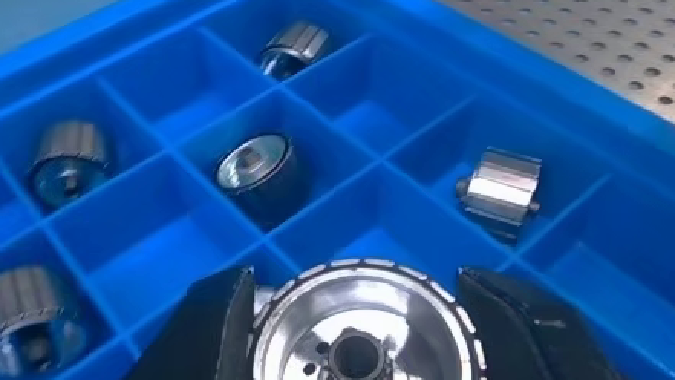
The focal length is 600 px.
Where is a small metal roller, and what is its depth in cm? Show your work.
Pixel: (28, 314)
Edges: (16, 269), (38, 371)
Span in the image = √((38 - 16)² + (371 - 269)²) = 104 px
True span ≈ 3.4 cm
Depth = focal length · true span / span in the image = 600 · 3.4 / 104 = 19.6 cm
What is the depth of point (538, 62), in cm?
21.1
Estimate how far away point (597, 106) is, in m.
0.20
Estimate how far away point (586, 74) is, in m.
0.29
